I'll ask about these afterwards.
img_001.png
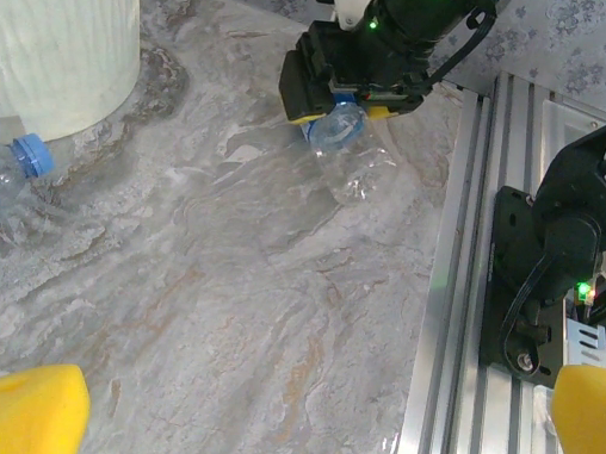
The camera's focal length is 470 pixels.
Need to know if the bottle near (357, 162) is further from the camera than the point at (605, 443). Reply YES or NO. YES.
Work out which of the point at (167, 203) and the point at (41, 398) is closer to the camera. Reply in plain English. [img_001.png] Measured from the camera, the closer of the point at (167, 203) and the point at (41, 398) is the point at (41, 398).
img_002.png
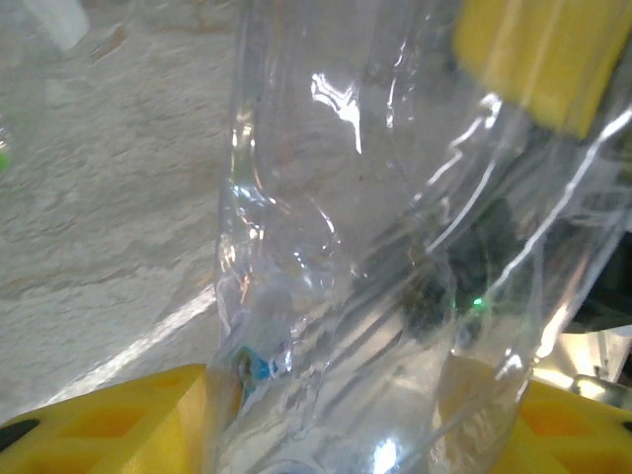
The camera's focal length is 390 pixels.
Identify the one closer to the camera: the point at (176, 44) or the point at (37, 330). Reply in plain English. Looking at the point at (176, 44) and the point at (37, 330), what sits nearer the lens is the point at (37, 330).
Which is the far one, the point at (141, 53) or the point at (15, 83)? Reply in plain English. Between the point at (141, 53) and the point at (15, 83), the one lying at greater depth is the point at (141, 53).
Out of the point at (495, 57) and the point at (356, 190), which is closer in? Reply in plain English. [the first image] Weighing the point at (495, 57) against the point at (356, 190) for camera distance, the nearer is the point at (356, 190).
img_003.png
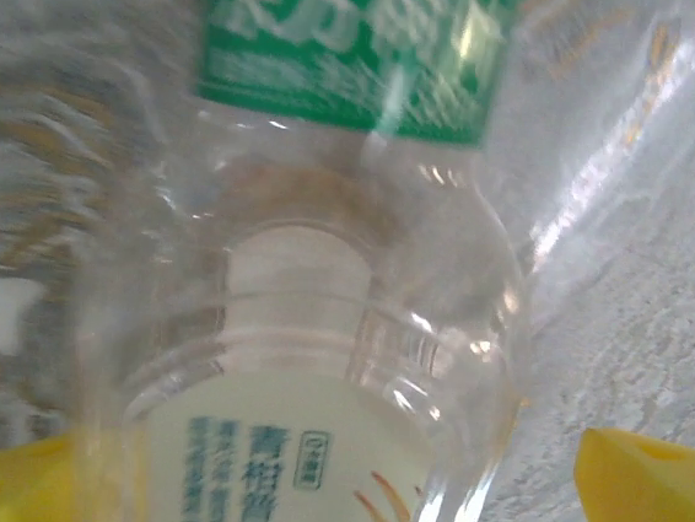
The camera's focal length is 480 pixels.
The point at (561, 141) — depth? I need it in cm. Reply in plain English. The camera is separated from the point at (561, 141) by 10.0 cm.
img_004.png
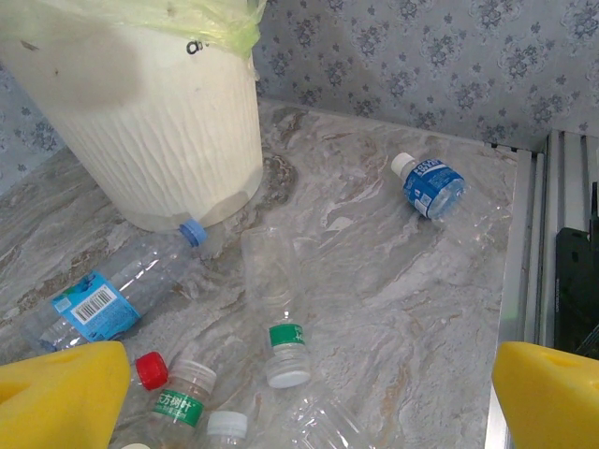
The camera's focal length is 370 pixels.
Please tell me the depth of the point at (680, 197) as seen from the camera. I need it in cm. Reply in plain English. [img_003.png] From where the picture was taken, the point at (680, 197) is about 10.5 cm away.
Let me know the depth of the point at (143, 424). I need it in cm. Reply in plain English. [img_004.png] The picture puts the point at (143, 424) at a depth of 33.7 cm.
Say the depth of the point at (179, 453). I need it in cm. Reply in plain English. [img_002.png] The point at (179, 453) lies at roughly 7.2 cm from the camera.
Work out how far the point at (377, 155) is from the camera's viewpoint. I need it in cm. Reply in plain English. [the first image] The distance from the camera to the point at (377, 155) is 48.5 cm.
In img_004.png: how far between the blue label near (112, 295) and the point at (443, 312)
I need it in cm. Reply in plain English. A string stretched from the blue label near (112, 295) to the point at (443, 312) would measure 33.8 cm.
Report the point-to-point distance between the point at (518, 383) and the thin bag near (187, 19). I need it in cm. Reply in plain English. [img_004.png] Between the point at (518, 383) and the thin bag near (187, 19), the distance is 32.3 cm.
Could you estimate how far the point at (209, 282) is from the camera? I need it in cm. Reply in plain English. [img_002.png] The distance from the camera to the point at (209, 282) is 23.3 cm.
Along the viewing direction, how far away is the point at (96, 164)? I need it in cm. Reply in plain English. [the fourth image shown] The camera sees the point at (96, 164) at a depth of 39.0 cm.
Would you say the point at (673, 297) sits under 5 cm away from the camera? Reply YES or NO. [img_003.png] NO.
